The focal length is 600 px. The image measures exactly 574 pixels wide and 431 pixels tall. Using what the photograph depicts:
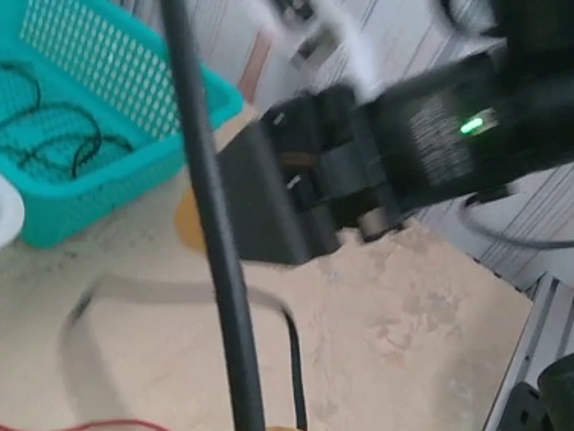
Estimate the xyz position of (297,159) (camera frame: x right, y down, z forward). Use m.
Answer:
(0.004, -0.022, 0.235)

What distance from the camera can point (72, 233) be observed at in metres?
0.523

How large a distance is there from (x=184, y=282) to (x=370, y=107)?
329 millimetres

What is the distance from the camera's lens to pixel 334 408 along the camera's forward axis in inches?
19.46

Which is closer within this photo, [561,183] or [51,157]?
[51,157]

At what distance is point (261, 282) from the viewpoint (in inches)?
22.36

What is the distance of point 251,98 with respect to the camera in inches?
34.53

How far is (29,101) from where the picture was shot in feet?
2.064

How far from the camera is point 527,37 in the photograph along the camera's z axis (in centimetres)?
20.8

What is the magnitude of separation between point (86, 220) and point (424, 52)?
44.9cm

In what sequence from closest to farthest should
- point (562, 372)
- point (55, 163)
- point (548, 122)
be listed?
point (548, 122), point (562, 372), point (55, 163)

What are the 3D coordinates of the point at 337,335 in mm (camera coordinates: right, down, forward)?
(47, 113, 555)

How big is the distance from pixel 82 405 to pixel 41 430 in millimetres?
33

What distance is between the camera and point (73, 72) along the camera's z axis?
0.670 metres

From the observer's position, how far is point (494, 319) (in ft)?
2.161

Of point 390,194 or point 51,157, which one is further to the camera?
point 51,157

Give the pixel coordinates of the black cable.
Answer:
(223, 258)

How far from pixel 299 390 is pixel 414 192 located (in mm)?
295
